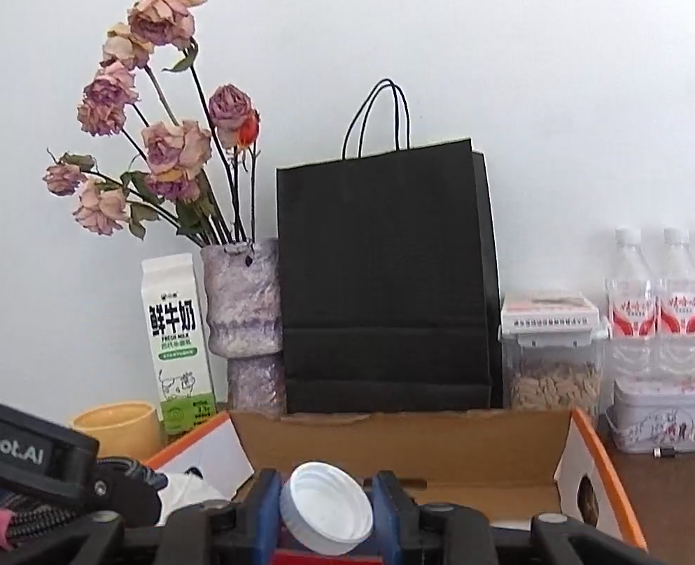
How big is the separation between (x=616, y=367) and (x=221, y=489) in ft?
1.473

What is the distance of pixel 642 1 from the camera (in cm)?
53.4

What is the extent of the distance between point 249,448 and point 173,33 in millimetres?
434

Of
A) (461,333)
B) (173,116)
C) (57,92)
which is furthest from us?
(57,92)

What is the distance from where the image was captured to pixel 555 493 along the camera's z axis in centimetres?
39.3

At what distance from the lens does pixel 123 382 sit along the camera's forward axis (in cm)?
93.4

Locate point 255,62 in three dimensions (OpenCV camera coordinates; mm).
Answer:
(-139, -349, 759)

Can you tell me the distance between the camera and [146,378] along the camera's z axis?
90.6 centimetres

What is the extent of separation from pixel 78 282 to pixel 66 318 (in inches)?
3.56

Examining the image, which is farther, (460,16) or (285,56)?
(285,56)

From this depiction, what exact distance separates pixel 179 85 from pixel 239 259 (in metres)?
0.380

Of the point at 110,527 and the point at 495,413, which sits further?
the point at 495,413

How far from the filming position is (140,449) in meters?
0.467

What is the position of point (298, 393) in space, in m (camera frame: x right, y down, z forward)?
(-0.062, 0.139, 0.645)

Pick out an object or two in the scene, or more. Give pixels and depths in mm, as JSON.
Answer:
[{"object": "white cap", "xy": [327, 517], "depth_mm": 115}]

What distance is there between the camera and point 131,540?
0.081m

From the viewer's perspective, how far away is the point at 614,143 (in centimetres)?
57.2

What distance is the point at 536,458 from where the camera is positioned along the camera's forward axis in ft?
1.367
